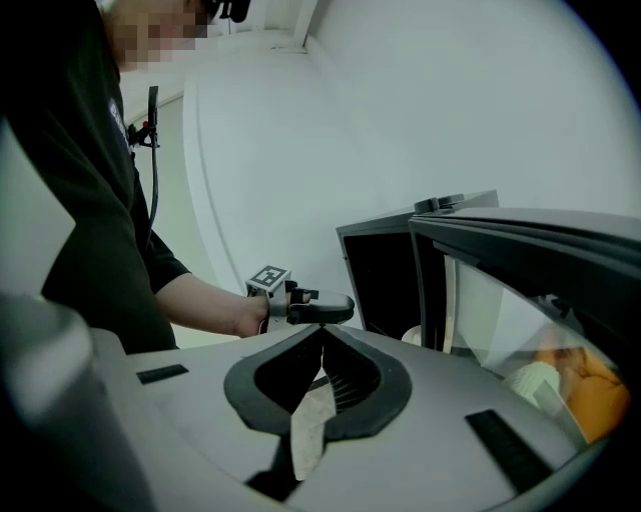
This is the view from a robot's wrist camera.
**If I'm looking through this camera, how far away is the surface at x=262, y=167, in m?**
The surface at x=262, y=167 sits about 0.714 m away.

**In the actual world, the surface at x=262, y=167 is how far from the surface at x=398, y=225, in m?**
Best guess: 0.765 m.

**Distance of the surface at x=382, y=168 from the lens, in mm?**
813 mm or so.

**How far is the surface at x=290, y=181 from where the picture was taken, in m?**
Roughly 0.758 m.

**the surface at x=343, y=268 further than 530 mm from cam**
yes

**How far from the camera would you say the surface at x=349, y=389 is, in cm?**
Close to 7.1 cm.

